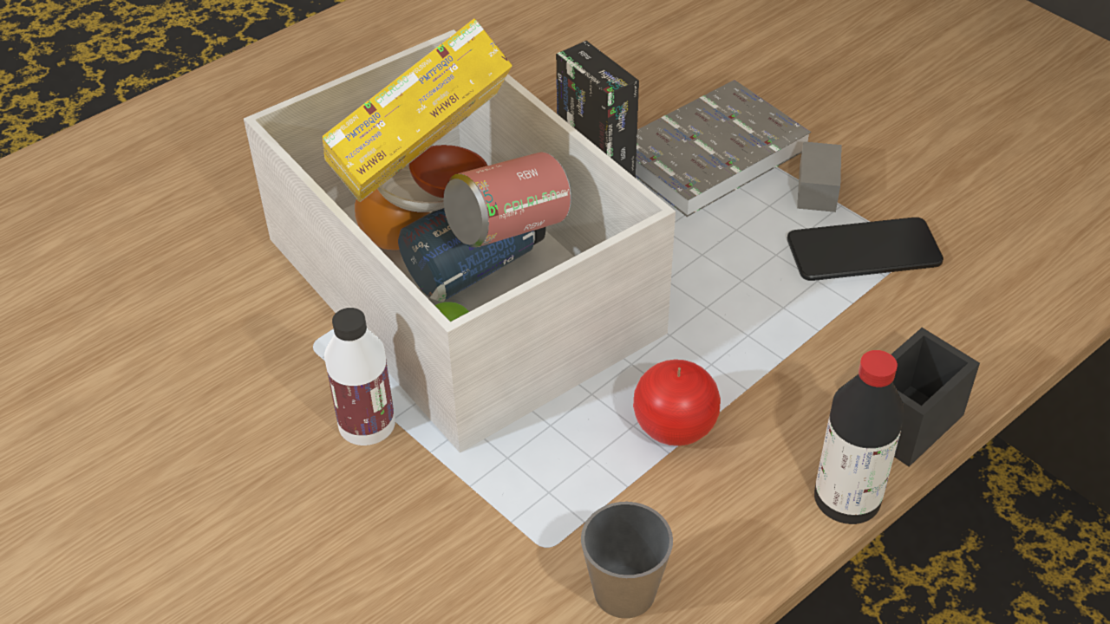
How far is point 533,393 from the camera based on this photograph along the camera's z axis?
1.340 metres

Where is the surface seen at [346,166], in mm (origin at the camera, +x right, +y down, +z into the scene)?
(-192, -134, 1266)

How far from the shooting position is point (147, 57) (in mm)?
3119

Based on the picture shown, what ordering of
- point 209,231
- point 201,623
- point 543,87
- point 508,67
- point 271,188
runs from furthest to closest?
point 543,87 > point 209,231 > point 271,188 > point 508,67 > point 201,623

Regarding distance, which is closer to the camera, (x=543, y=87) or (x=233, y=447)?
(x=233, y=447)

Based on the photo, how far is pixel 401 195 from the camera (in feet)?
4.746

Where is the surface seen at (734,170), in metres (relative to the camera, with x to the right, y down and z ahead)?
(0.206, -0.162, 1.569)

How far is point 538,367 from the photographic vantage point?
1319 millimetres

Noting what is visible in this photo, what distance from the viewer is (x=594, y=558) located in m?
1.194

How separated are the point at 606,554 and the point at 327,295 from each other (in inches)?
17.32

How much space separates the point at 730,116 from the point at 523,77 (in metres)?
0.278

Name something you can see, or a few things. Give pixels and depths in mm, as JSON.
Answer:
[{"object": "bottle", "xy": [860, 442], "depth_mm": 1175}, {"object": "box", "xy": [415, 110], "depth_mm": 1277}]

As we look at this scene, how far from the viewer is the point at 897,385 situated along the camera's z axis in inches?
52.74

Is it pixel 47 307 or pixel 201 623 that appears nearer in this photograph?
pixel 201 623

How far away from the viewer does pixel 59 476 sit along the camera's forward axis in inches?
51.54

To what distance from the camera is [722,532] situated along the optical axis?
1.254 m

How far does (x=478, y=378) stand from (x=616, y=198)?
0.242m

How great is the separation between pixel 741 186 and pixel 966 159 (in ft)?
0.898
